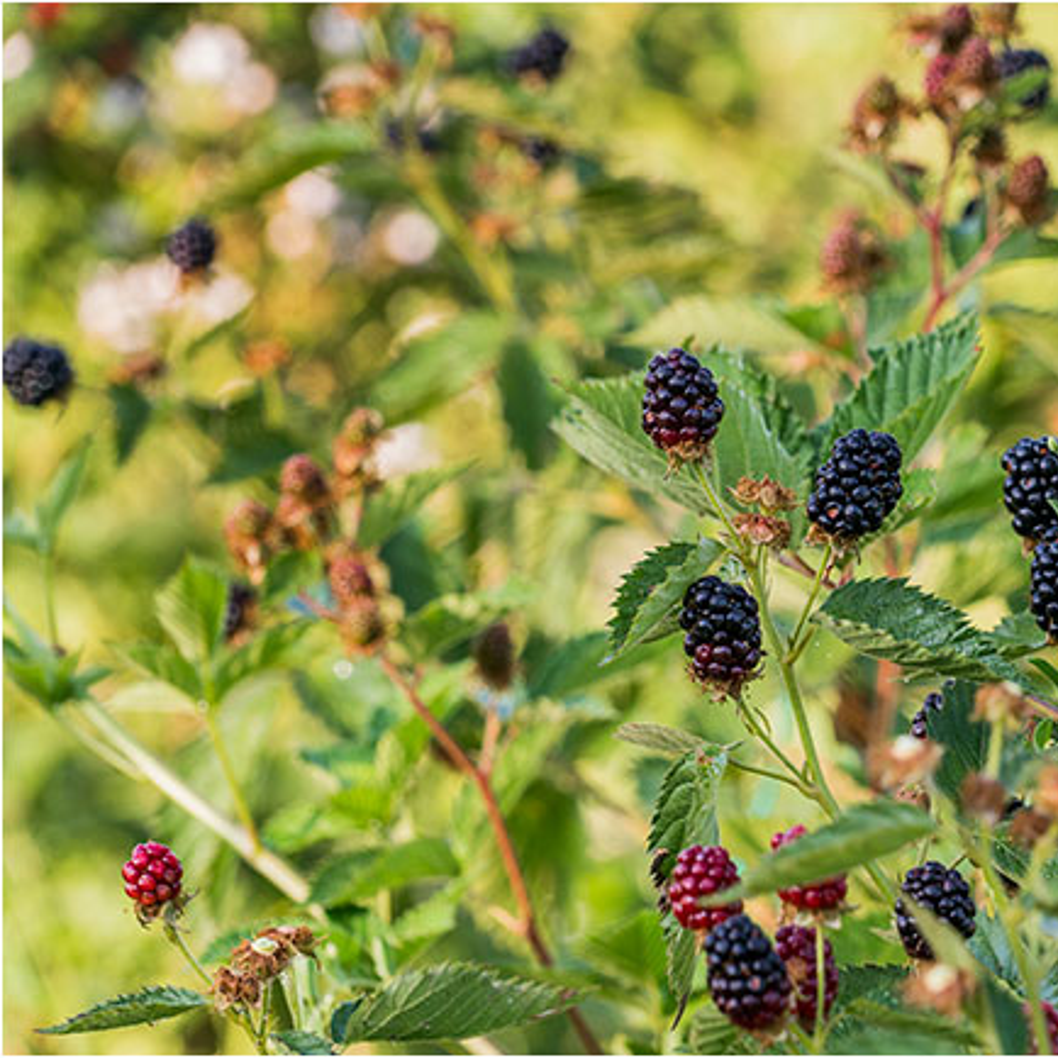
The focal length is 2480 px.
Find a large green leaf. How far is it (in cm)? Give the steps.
Location: (449, 1005)
Edge pixels: (352, 1015), (566, 993)
Size in the image = sqrt((566 - 352)^2 + (1015 - 993)^2) = 215 px
True size ≈ 5.3 cm
Depth = focal length * true size / size in the image = 2480 * 5.3 / 215 = 61.1 cm
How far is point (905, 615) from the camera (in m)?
0.564
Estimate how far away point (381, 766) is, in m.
0.849
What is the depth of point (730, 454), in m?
0.609
